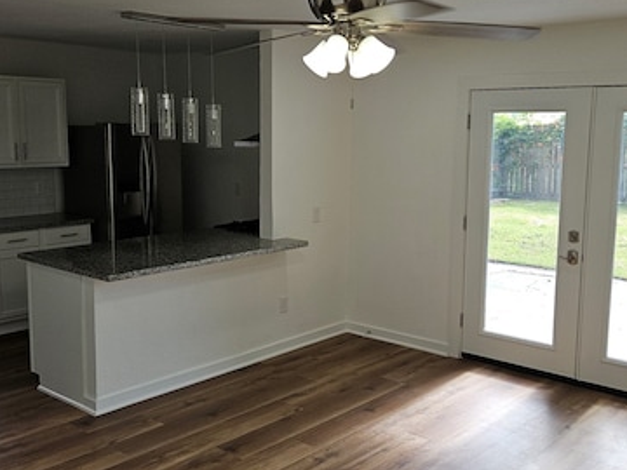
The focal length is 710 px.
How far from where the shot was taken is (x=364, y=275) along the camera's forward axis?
569 cm

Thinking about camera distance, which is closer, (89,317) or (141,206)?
(89,317)

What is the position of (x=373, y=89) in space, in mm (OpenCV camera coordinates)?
(462, -1117, 5410)

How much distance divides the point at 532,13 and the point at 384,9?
173cm

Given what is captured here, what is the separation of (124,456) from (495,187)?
2.94 m

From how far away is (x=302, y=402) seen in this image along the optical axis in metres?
4.37

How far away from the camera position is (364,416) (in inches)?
164

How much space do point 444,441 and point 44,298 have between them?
8.31ft

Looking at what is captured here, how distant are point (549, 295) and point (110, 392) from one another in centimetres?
288

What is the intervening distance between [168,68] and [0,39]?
1.66 meters

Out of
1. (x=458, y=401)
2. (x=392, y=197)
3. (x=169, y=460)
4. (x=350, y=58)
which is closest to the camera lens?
(x=350, y=58)

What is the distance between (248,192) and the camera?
6.69 m

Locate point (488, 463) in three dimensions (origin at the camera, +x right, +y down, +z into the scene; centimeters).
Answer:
(89, 116, 359)

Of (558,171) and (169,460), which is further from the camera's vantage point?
(558,171)

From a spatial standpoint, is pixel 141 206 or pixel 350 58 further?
pixel 141 206

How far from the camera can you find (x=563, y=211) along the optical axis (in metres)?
4.58

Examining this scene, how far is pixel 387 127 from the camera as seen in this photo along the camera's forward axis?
5363mm

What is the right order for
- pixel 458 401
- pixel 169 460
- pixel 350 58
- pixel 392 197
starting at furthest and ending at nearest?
pixel 392 197 > pixel 458 401 > pixel 169 460 > pixel 350 58

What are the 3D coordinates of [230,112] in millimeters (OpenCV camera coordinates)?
(-788, -1171, 6728)

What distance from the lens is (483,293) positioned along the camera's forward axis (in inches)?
198

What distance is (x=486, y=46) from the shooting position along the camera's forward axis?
15.6 ft

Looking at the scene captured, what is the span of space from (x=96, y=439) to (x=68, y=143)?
10.3ft

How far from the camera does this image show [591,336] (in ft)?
15.0
